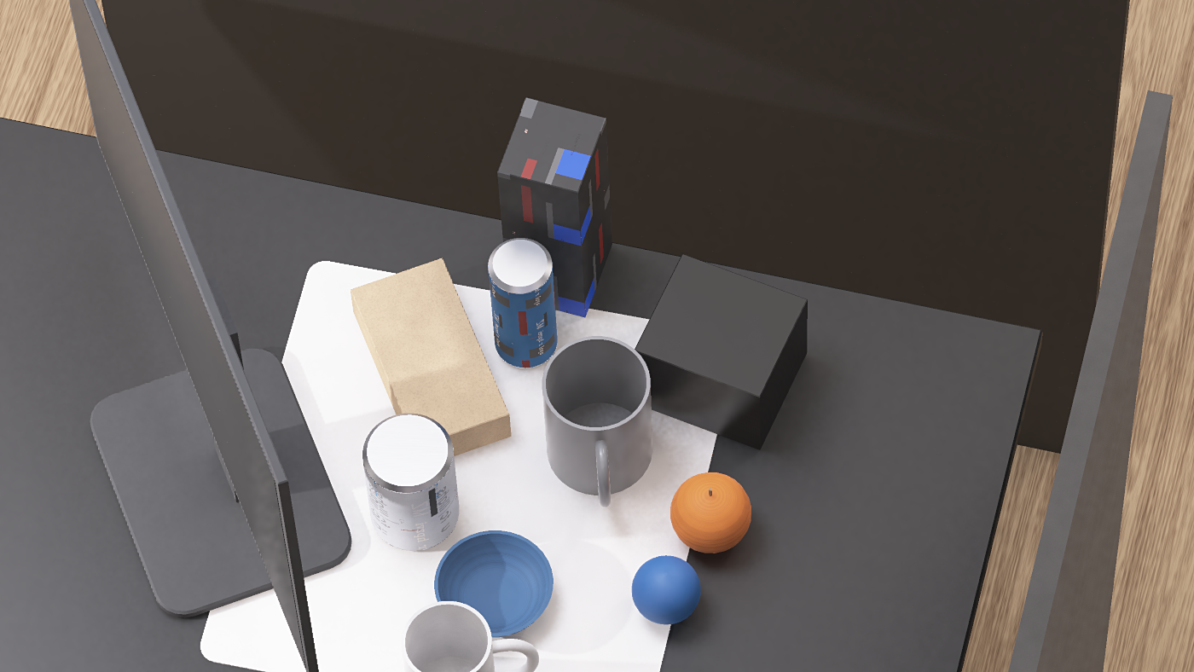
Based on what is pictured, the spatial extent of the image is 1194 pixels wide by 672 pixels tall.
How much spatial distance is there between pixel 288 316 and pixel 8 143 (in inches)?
12.00

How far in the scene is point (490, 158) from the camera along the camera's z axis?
16.895 feet

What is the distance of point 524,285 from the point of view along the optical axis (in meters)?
4.476

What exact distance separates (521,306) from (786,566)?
0.306m

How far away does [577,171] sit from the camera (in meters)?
4.445

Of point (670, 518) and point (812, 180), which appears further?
point (812, 180)

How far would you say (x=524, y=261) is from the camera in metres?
4.487

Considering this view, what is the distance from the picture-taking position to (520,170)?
14.590 ft

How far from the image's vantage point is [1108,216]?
550.1 cm

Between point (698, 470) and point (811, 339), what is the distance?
15.8cm

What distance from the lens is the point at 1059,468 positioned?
13.436 feet

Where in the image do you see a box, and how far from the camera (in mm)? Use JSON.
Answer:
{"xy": [723, 350], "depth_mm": 4488}

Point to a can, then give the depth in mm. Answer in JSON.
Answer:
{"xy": [523, 303], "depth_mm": 4491}

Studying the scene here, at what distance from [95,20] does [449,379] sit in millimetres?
507

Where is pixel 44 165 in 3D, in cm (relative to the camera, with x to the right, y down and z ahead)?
(-47.7, -14.8, 470.5)

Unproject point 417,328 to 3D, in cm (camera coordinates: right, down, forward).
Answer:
(-15.1, -0.6, 456.7)

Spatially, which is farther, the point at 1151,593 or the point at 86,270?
the point at 1151,593

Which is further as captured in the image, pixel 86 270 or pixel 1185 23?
pixel 1185 23

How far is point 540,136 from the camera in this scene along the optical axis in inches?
175.70
